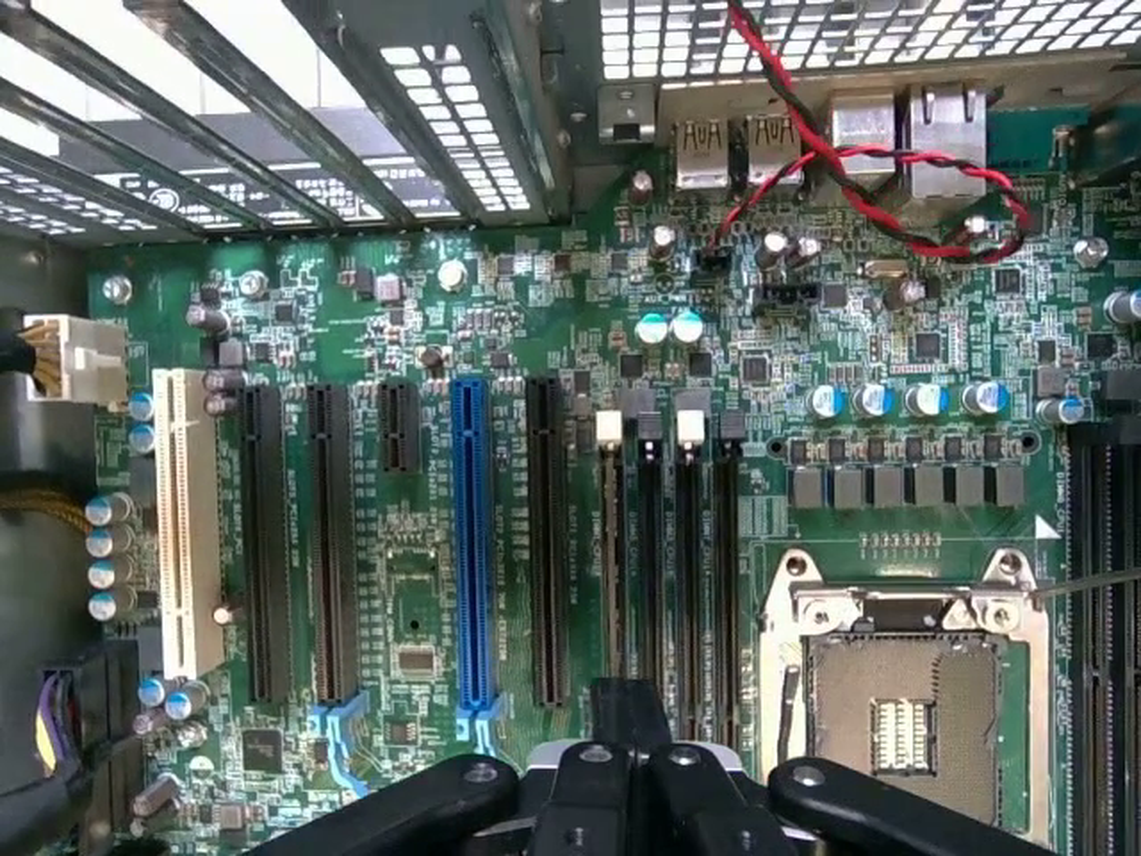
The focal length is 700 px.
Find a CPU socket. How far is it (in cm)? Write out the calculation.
Location: (901, 703)
Edge pixels: (758, 696), (1049, 696)
Span in pixels = 1049 - 758 = 291 px
True span ≈ 7.8 cm
Distance from the camera = focal length * true span / span in pixels = 700 * 7.8 / 291 = 18.8 cm
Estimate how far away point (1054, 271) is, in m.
0.186
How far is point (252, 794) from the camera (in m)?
0.208
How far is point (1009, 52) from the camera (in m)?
0.148
